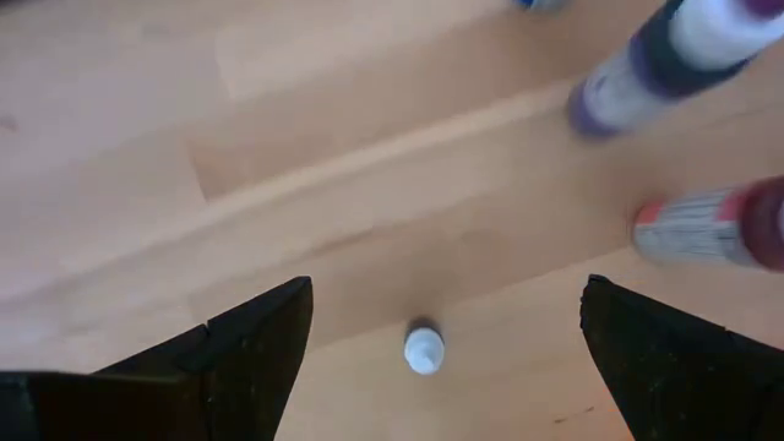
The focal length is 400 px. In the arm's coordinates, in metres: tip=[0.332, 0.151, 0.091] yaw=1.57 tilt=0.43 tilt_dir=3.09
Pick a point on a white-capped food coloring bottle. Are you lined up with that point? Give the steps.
White-capped food coloring bottle: pixel (422, 349)
Going straight down, the gripper lands at: (411, 275)
Gap right in the picture ≈ 0.002 m
Gap up in the picture ≈ -0.031 m
Picture right, in the arm's axes = (cos(yaw), sin(yaw)) = (cos(1.57), sin(1.57)) = (0.001, 1.000)
Picture up, in the arm's axes = (-sin(yaw), cos(yaw)) = (-1.000, 0.001)
Move = gap right × picture right + gap up × picture up = 0.002 × (0.001, 1.000) + (-0.031) × (-1.000, 0.001) = (0.031, 0.002) m
New position = tip + move = (0.332, 0.151) + (0.031, 0.002) = (0.363, 0.153) m
Length of the move = √(0.031² + 0.002²) = 0.031 m
Lined up (within 0.02 m)? 0.031 ≥ 0.02, so no
